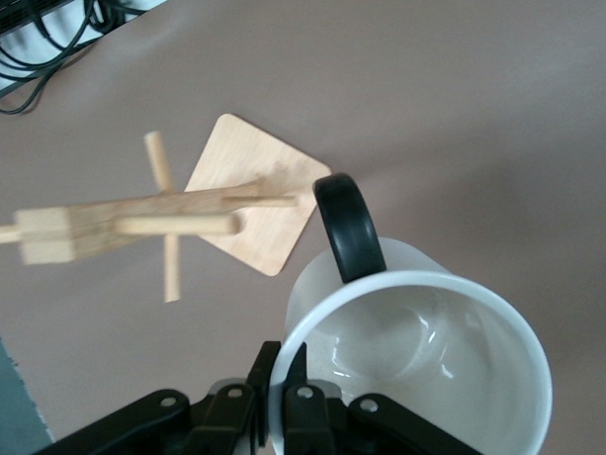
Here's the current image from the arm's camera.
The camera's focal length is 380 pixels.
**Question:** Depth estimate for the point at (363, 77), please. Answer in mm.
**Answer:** Depth: 464 millimetres.

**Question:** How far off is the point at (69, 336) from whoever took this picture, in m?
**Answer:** Around 0.573 metres.

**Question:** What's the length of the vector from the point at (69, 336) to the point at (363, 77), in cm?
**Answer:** roughly 55.8 centimetres

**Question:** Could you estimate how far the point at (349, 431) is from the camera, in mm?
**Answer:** Depth: 108 millimetres.

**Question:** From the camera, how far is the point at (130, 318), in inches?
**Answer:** About 21.8 inches from the camera.

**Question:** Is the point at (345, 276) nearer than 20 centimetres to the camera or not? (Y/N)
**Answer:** Y

